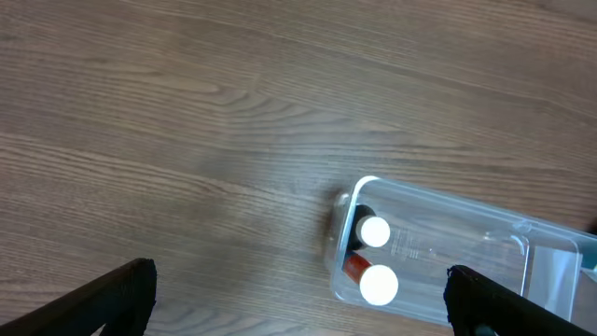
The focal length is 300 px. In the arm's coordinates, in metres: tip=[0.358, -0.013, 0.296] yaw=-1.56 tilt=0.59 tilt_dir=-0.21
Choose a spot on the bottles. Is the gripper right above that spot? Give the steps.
Bottles: pixel (375, 271)
Going straight down, the gripper lands at: (264, 220)
Error right in the image ≈ 0.094 m
Error up in the image ≈ -0.036 m
Image right, in the arm's axes = (cos(yaw), sin(yaw)) = (cos(-1.56), sin(-1.56)) = (0.011, -1.000)
Image up, in the arm's axes = (-sin(yaw), cos(yaw)) = (1.000, 0.011)
Move = error right * image right + error up * image up = 0.094 * (0.011, -1.000) + (-0.036) * (1.000, 0.011) = (-0.035, -0.094) m
New position = tip + move = (0.358, -0.013) + (-0.035, -0.094) = (0.323, -0.107) m
Length of the move = sqrt((-0.035)^2 + (-0.094)^2) = 0.100 m
Lined up (within 0.02 m)? 0.100 >= 0.02, so no
